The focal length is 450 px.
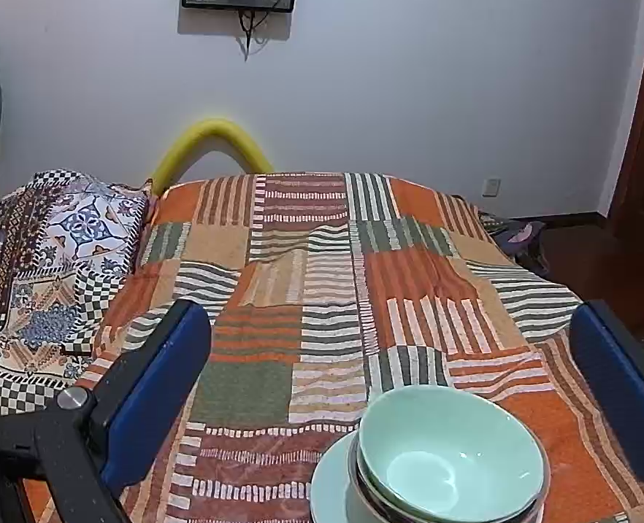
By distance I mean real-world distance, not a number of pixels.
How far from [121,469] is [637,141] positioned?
258.4cm

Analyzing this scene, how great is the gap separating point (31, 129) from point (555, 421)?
1.802 m

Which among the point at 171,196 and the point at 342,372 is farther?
the point at 171,196

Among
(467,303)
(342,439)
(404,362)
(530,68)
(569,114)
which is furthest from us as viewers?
(569,114)

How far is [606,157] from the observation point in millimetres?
2119

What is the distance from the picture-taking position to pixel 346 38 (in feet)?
4.962

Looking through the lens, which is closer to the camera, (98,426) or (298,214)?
(98,426)

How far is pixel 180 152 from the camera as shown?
157.2 centimetres

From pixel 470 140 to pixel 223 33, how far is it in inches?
45.30

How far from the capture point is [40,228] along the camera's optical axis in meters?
0.767

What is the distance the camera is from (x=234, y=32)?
141.9 centimetres

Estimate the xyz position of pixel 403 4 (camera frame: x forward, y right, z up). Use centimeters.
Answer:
(148.0, 29.1, 97.3)

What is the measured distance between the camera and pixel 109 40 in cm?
132.9

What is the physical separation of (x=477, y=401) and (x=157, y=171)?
1511 millimetres

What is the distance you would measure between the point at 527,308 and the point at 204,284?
1.671 feet

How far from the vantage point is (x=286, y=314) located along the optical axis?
61.1 cm

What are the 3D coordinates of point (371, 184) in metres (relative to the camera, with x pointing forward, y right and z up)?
(1.000, 0.111, 0.175)

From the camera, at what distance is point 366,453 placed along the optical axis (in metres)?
0.313

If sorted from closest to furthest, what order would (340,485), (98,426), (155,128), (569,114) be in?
(98,426), (340,485), (155,128), (569,114)

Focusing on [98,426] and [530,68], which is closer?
[98,426]

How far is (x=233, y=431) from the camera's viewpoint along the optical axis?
43.8 centimetres

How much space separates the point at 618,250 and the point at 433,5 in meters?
1.620

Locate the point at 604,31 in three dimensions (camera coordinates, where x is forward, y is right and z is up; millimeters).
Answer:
(1707, 1418, 1128)
